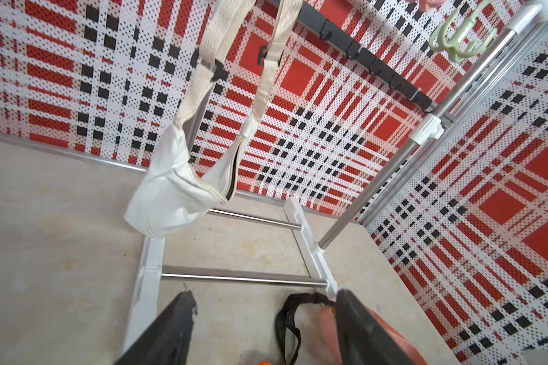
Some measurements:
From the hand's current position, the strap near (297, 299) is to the right.
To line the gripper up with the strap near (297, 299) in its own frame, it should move 6.9cm to the right and 33.0cm down.
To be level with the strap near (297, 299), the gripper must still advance 24.0cm.
